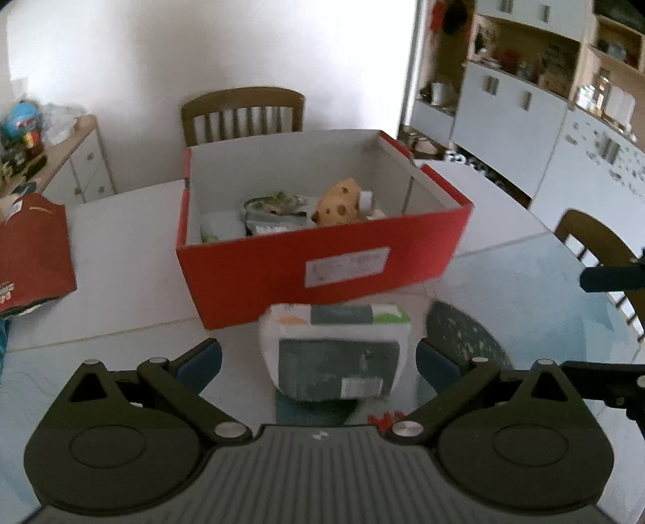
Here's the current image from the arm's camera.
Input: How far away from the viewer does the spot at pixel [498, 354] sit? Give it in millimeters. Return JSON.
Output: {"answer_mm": 273}
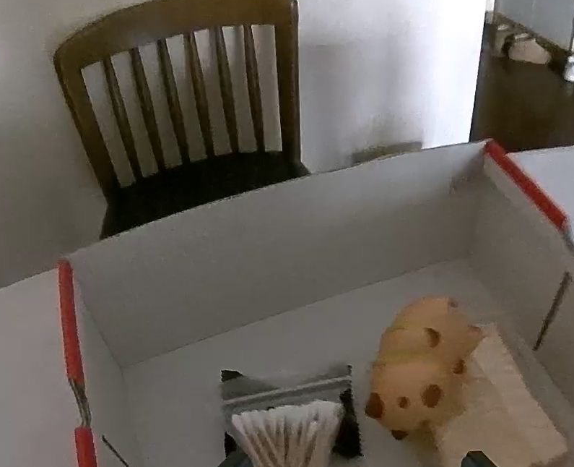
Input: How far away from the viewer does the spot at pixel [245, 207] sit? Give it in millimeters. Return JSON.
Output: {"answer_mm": 313}
